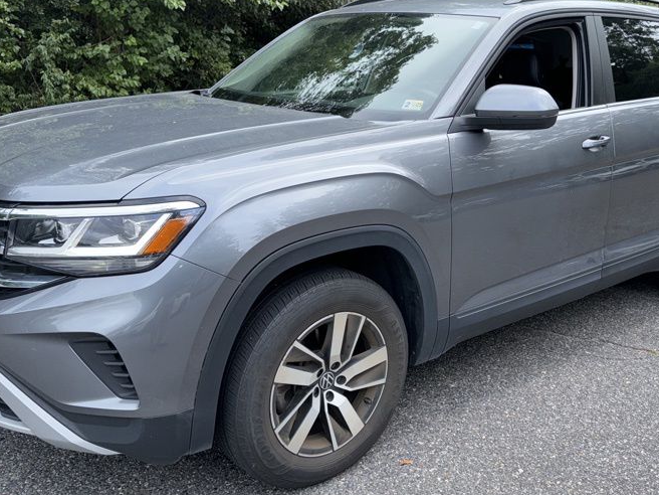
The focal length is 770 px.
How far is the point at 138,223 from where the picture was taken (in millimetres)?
2281

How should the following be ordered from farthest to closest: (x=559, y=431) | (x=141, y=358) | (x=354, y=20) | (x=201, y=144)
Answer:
(x=354, y=20) → (x=559, y=431) → (x=201, y=144) → (x=141, y=358)

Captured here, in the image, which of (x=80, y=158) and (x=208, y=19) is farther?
(x=208, y=19)

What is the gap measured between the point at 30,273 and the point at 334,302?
938 millimetres

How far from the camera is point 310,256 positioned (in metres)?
2.53

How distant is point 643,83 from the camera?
3.88 metres

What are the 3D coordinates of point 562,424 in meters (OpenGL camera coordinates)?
(0.97, -0.74, -3.19)

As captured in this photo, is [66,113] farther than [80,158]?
Yes

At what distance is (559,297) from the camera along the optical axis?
137 inches

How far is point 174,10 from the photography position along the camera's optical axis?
12908 mm

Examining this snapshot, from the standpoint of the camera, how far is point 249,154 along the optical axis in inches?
101

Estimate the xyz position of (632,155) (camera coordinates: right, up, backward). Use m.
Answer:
(1.48, 0.45, -3.66)

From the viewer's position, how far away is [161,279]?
7.38ft

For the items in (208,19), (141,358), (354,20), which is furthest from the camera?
(208,19)

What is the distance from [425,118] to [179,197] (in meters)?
1.10

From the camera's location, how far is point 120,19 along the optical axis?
1241cm

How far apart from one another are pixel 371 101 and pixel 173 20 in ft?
35.2

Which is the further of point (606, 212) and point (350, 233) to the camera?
point (606, 212)

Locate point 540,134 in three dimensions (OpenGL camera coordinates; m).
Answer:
(0.91, 0.48, -3.23)

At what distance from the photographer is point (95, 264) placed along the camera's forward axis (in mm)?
2279

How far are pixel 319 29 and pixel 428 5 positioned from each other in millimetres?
597

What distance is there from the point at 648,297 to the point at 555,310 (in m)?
0.70

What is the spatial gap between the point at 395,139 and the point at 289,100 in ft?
2.62
